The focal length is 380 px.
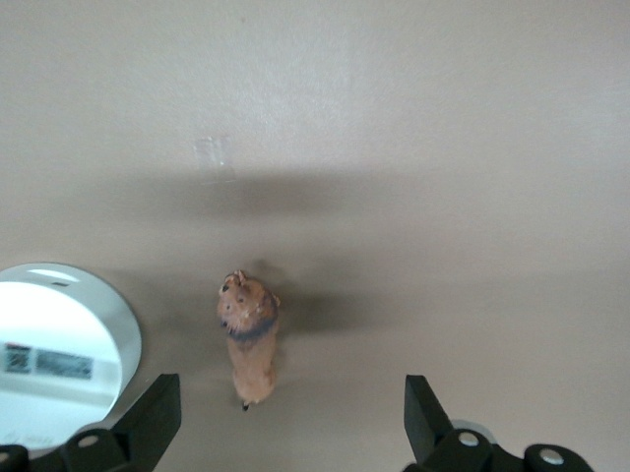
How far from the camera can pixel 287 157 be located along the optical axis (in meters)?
0.254

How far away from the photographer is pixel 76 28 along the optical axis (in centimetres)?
22.3

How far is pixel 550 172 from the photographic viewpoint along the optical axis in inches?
10.90

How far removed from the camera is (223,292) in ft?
0.679

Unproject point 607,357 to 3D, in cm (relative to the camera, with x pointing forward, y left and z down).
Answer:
(32.3, -24.8, 10.0)

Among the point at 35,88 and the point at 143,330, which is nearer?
the point at 35,88

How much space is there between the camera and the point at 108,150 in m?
0.241

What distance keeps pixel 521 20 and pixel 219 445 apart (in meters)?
0.380

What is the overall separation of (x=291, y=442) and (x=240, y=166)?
0.733ft

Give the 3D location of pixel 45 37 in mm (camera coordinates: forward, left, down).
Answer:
(222, 160, -119)

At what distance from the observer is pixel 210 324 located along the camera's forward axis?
278 millimetres

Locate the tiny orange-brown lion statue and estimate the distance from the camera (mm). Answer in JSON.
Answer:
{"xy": [248, 336], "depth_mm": 211}

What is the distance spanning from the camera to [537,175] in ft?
0.907

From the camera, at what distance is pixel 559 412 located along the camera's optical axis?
0.332 metres

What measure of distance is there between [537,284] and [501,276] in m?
0.033

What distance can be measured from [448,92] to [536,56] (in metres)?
0.065

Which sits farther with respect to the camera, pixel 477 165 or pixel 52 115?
pixel 477 165
